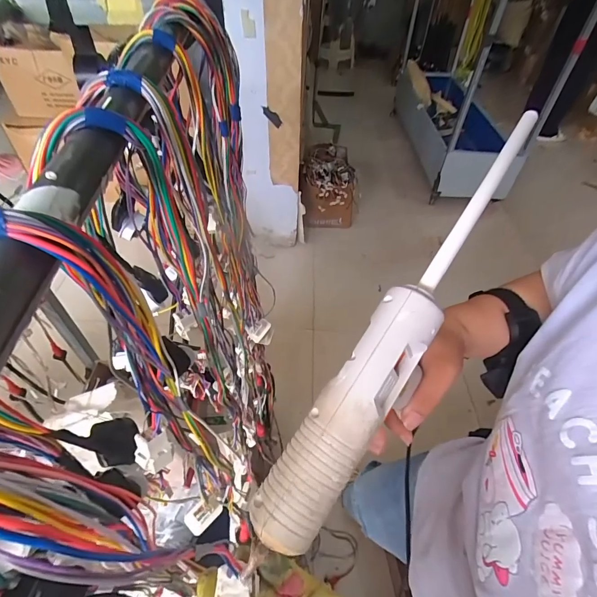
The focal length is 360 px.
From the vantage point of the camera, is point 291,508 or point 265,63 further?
point 265,63

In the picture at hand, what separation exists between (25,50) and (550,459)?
2500 millimetres

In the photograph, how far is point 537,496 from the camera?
234 millimetres

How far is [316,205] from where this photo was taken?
6.002 feet

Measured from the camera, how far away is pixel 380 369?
0.694 ft

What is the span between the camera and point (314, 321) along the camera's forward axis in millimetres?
2018

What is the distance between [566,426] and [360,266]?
1.884 metres

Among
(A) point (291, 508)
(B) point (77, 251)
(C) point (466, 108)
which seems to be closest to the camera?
(B) point (77, 251)

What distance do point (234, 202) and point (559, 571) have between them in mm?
514

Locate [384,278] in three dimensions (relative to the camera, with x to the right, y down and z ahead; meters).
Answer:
(0.508, -0.121, 2.118)

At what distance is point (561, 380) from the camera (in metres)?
0.236

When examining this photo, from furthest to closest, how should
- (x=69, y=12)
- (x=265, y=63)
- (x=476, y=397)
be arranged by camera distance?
(x=265, y=63)
(x=476, y=397)
(x=69, y=12)

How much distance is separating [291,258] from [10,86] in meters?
1.725

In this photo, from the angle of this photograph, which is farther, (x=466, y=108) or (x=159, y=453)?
(x=466, y=108)

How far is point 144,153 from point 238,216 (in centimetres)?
34.8

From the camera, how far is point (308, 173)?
1843mm

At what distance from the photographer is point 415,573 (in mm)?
398

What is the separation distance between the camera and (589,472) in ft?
0.665

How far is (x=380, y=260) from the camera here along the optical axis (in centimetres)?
209.0

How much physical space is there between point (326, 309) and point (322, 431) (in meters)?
1.862

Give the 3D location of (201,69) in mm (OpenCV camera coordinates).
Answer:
(-129, -305, 477)

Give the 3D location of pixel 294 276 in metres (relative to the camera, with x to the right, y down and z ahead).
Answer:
(-0.021, -0.124, 1.982)

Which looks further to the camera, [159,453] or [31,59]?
[31,59]
